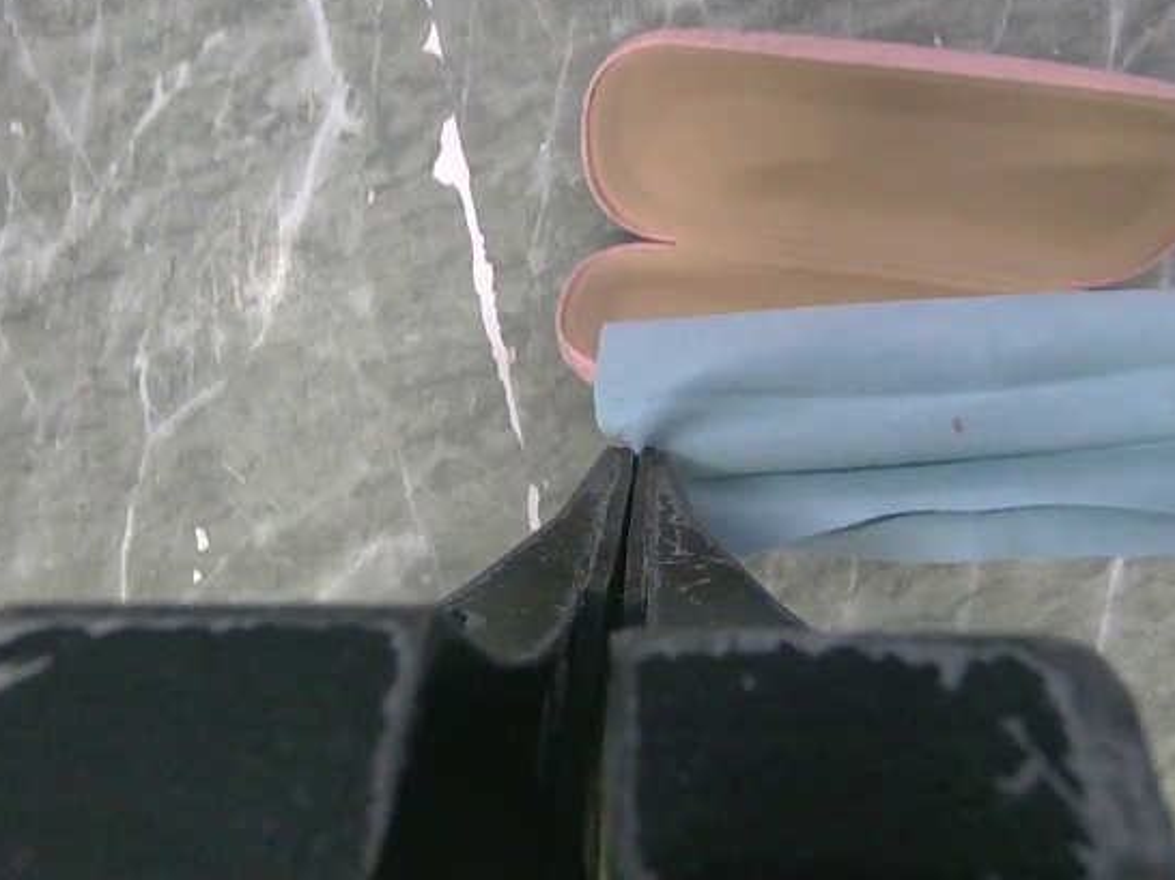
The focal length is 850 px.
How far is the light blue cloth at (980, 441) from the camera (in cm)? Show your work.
Actual size ~ 4.8 cm
Edge pixels: (980, 297), (980, 560)
Apparent size = 560 - 297 = 263 px
Depth = focal length * actual size / apparent size = 850 * 4.8 / 263 = 15.5 cm
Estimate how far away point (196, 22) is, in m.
0.26
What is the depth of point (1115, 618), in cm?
24.0
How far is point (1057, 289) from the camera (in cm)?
23.8
